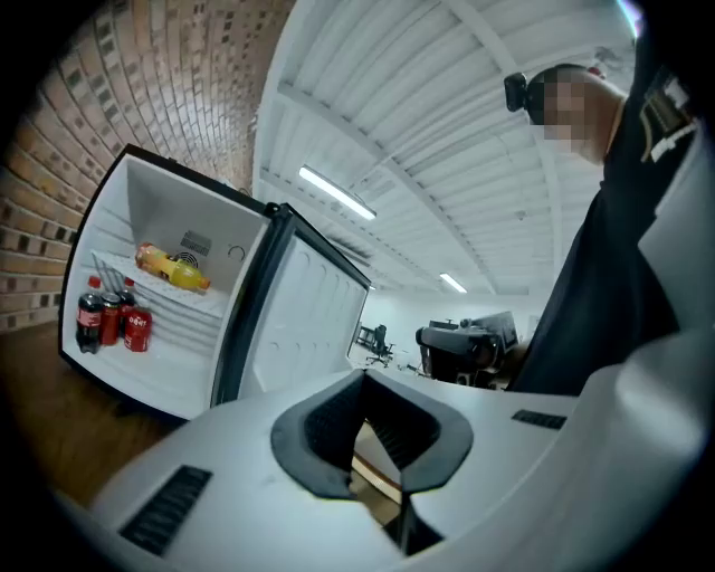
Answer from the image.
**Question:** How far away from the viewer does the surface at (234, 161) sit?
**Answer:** 1.24 m

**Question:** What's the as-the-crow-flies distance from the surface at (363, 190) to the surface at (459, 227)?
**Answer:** 1.66 m

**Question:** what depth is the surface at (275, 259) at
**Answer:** 0.25 m

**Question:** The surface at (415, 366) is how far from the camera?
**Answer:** 4.65 m

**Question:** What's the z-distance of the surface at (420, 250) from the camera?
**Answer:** 3.64 m

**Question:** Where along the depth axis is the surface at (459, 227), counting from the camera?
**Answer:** 2.47 m

